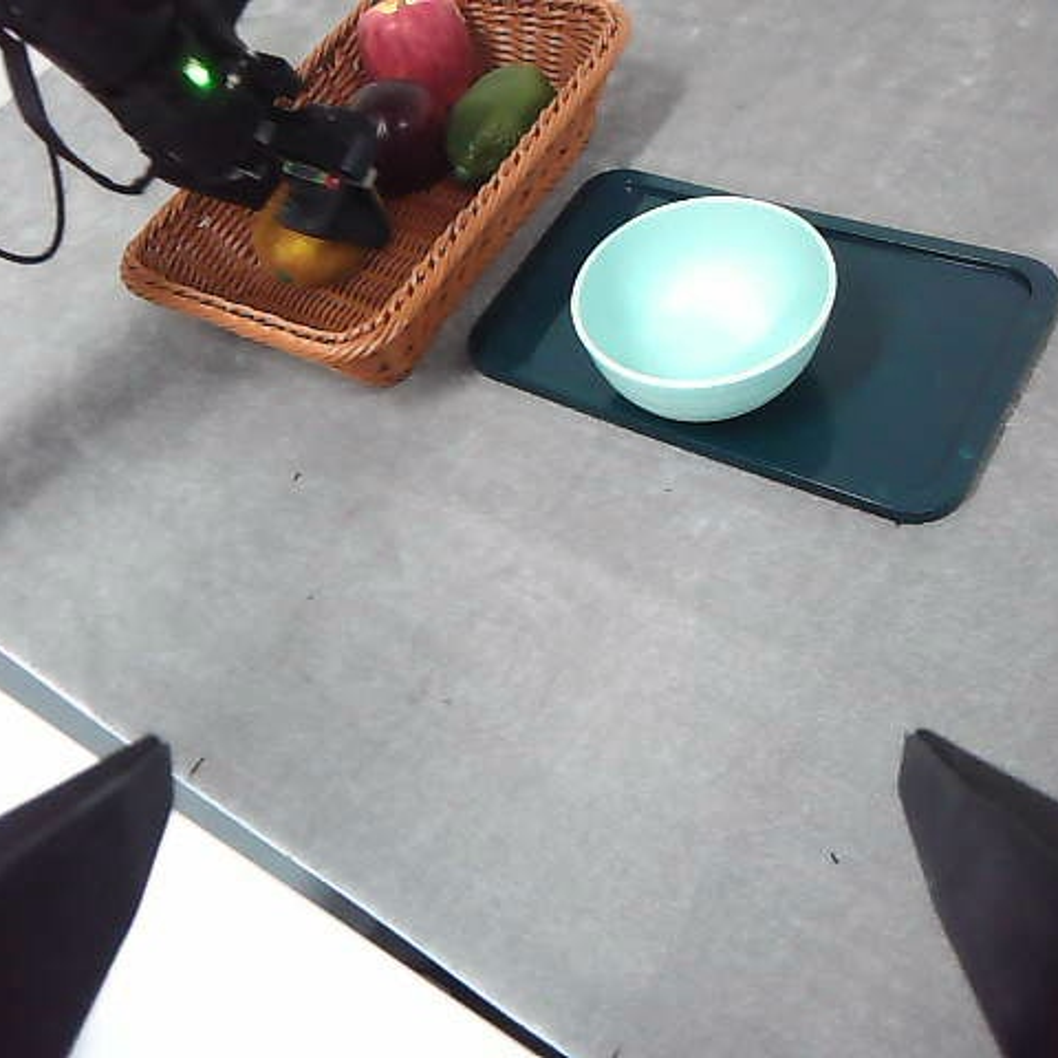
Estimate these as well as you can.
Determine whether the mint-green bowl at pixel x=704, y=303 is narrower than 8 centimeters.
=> No.
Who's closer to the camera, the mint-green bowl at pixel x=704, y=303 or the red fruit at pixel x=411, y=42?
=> The mint-green bowl.
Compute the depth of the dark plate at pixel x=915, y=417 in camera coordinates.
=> About 45.8 centimeters.
